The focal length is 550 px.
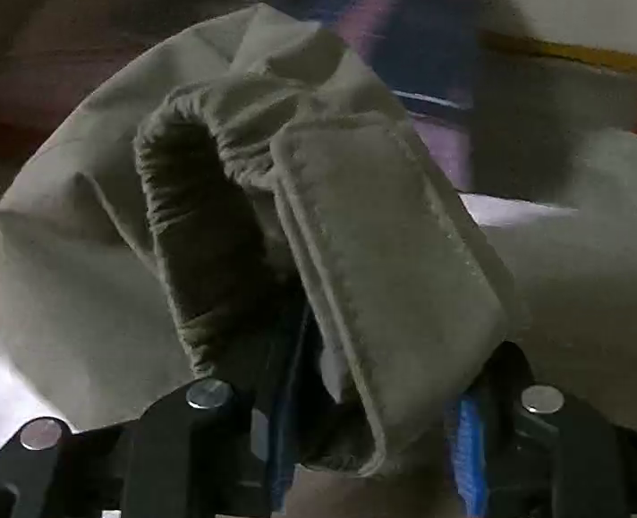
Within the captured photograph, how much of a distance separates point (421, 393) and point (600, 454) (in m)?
0.029

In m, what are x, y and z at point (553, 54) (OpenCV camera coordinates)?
(1.115, -0.950, 2.324)

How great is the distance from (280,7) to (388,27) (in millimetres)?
307

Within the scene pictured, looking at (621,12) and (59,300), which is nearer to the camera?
(59,300)

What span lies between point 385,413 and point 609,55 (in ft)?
8.969

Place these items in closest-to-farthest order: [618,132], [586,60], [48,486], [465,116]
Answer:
[48,486], [465,116], [618,132], [586,60]

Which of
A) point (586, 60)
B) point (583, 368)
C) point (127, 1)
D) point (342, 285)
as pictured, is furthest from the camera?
point (586, 60)

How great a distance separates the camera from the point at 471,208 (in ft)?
1.438

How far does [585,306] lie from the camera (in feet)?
1.004

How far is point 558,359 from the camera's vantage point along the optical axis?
282 millimetres

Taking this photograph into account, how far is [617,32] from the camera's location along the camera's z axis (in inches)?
84.96

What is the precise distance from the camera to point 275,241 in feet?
0.409

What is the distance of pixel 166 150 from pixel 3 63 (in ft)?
5.496

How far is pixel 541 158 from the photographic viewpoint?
5.687 feet

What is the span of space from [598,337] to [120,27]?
141.7 cm

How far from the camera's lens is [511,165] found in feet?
5.629

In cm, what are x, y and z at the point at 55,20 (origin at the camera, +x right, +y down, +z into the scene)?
(-81.7, -67.6, 141.9)

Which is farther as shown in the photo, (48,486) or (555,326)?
(555,326)

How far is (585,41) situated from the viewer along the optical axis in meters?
2.236

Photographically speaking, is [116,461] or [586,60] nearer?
[116,461]

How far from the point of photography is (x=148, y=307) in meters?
0.156

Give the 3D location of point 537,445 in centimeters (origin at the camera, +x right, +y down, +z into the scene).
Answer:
(3.2, 2.9, 7.6)

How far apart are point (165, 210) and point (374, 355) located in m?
0.056
